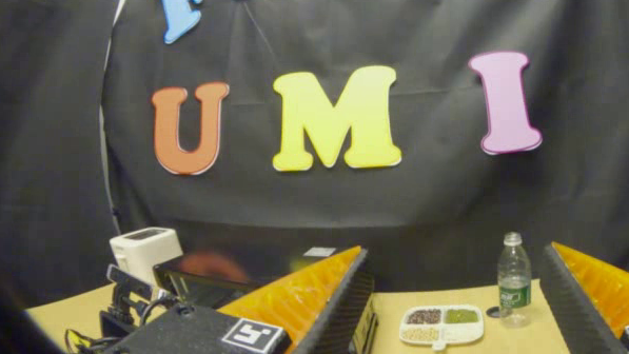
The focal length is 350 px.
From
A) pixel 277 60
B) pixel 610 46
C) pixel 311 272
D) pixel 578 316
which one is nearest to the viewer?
pixel 578 316

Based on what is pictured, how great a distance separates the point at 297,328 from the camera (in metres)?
0.10

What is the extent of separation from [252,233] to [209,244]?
0.18 meters

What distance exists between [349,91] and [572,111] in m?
0.64

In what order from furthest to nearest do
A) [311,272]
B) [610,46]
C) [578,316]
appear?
[610,46] → [311,272] → [578,316]

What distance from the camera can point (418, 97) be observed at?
0.86 m

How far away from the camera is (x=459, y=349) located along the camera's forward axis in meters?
0.51

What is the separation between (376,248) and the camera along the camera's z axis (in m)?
0.91

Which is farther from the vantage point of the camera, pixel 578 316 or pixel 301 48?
pixel 301 48

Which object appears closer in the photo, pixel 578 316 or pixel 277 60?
pixel 578 316

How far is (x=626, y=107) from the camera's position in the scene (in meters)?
0.60

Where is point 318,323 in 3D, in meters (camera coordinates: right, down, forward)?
(-0.003, 0.055, 0.105)

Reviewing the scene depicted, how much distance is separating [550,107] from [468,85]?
0.24m

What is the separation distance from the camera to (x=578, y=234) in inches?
27.91

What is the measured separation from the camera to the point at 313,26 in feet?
3.17

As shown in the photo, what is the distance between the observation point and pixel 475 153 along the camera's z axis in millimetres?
803

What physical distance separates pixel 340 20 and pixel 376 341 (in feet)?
3.15

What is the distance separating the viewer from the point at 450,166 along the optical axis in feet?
2.72

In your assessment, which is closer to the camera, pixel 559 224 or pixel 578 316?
pixel 578 316

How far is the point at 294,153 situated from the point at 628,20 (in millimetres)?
1100

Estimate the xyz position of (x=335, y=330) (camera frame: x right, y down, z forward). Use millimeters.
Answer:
(2, 62, 113)

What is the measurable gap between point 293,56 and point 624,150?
1.02m

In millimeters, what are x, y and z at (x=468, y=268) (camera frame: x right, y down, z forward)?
(390, 296, 831)
